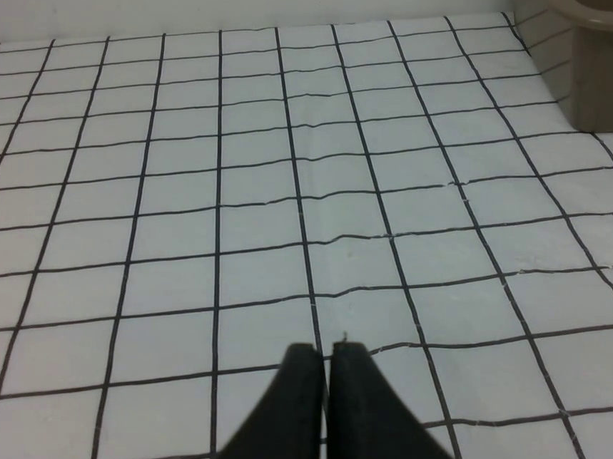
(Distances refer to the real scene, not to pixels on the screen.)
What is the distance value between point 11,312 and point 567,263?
27.9 centimetres

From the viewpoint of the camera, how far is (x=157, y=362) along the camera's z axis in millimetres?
293

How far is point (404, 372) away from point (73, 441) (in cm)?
14.1

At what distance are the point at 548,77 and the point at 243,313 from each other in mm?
280

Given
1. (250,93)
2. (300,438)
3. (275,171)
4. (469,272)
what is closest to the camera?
(300,438)

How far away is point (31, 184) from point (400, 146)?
232 mm

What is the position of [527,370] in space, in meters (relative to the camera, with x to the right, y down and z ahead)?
(0.095, 0.061, 0.278)

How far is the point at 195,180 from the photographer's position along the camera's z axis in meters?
0.396

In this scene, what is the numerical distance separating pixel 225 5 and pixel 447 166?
26.7 centimetres

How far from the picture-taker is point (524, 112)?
0.432 meters

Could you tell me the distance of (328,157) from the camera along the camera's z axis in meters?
0.406

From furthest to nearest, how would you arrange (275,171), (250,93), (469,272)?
(250,93), (275,171), (469,272)

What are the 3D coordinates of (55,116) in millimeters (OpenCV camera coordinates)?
(-179, -81, 463)

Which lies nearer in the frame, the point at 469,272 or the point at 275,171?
the point at 469,272

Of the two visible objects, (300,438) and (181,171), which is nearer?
(300,438)

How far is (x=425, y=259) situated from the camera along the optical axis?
33.2cm

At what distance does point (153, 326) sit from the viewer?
1.016ft

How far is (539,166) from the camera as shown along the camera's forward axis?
0.386m

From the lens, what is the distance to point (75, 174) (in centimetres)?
40.7

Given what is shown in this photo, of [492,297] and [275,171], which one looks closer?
[492,297]

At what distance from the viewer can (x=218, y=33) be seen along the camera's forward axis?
0.551 meters

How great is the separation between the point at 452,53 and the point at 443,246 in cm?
22.2

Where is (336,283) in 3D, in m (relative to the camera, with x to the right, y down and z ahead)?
(0.015, 0.027, 0.324)
